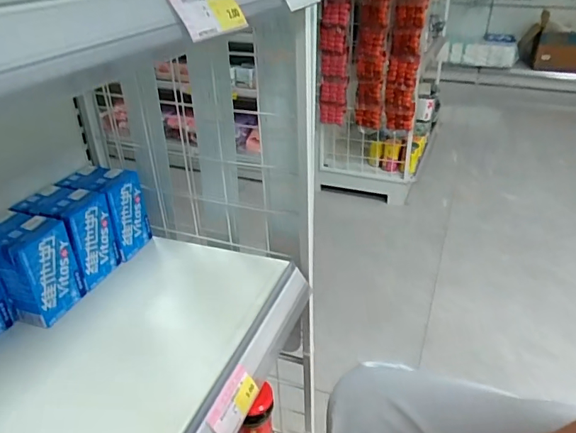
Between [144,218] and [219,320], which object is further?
[144,218]

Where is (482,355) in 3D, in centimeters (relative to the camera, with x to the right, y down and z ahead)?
(50.2, 35.8, 119.9)

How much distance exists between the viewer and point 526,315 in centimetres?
127.5

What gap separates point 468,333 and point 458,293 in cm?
11.2

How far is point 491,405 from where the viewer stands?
15.15 inches

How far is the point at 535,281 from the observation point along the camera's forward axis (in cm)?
141.0

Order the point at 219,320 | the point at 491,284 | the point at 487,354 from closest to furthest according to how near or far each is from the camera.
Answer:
the point at 219,320 < the point at 487,354 < the point at 491,284

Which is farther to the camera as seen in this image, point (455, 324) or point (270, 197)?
point (455, 324)

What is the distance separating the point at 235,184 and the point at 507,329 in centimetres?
95.6

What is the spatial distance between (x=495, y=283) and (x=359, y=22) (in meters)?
0.92

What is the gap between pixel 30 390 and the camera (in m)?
0.48

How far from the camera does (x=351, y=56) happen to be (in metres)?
1.56

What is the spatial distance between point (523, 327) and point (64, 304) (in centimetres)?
115.5

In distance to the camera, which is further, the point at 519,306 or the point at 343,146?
the point at 343,146

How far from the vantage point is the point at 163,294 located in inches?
23.15

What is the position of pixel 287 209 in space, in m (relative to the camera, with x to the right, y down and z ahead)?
(-0.001, -0.009, 0.603)

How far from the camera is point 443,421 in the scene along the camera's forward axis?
0.38 metres

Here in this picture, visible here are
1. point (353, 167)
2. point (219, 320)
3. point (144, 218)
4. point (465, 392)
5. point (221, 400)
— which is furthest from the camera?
point (353, 167)

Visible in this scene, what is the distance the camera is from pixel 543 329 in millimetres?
1254

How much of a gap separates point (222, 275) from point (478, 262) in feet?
3.59

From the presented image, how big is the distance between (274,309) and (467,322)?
0.85 m

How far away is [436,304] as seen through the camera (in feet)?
4.06

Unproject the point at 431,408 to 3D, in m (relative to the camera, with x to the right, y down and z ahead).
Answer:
(0.120, 0.161, 0.390)
